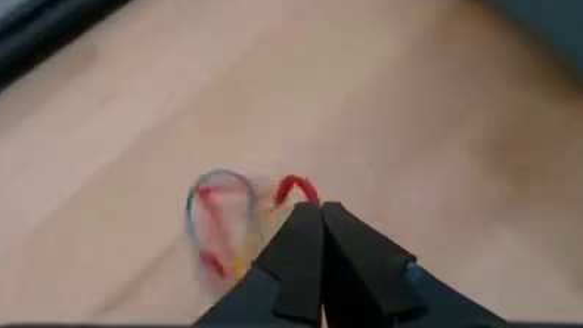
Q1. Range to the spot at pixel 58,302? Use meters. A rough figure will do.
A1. 0.20

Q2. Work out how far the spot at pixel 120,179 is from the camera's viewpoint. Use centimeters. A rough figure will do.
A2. 22

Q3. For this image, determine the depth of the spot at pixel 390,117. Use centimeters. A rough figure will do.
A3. 24

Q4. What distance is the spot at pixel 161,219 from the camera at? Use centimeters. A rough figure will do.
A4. 21

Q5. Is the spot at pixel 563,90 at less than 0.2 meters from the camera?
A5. no

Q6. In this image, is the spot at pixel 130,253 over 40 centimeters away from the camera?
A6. no

